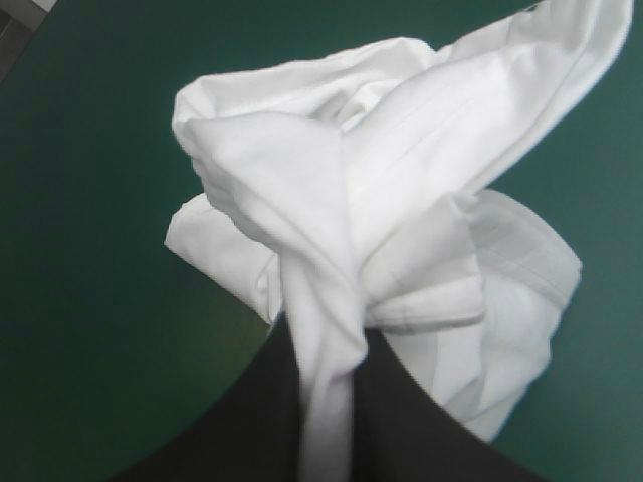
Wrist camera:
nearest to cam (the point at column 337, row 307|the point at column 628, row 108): the point at column 337, row 307
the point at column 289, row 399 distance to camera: 8cm
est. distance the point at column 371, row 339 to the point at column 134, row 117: 45cm
